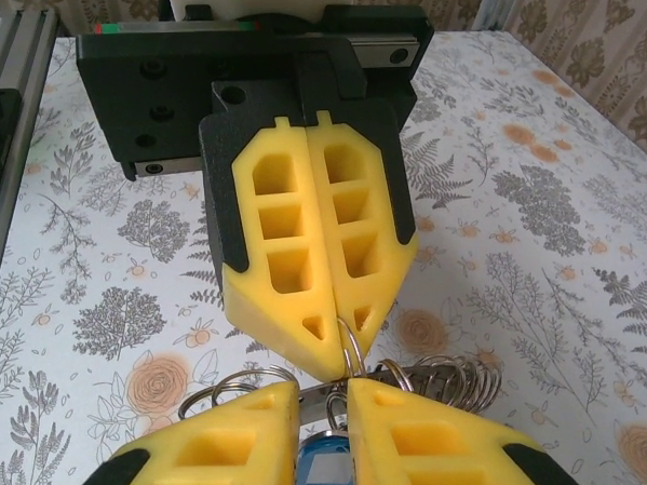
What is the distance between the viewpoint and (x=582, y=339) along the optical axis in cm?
34.3

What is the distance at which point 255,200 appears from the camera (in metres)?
0.102

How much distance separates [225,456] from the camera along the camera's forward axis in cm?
7.2

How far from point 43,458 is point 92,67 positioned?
0.250m

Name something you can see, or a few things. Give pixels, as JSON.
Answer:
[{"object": "blue-tagged key", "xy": [323, 469]}]

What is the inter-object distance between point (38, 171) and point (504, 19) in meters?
0.788

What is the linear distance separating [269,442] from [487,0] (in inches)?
34.98

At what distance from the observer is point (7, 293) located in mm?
309

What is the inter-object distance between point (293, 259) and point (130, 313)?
0.251m

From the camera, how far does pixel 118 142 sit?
12.4 centimetres

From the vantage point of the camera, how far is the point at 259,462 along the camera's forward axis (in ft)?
0.198

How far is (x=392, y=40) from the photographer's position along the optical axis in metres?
0.133

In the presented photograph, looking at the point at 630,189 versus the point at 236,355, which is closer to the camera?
the point at 236,355

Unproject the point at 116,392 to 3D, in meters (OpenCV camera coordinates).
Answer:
(-0.137, 0.099, 0.274)

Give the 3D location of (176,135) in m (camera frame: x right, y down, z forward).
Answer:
(-0.045, -0.033, 0.128)

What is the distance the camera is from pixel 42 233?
34.7 centimetres

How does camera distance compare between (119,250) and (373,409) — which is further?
(119,250)

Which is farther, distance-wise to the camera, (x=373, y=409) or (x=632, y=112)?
(x=632, y=112)
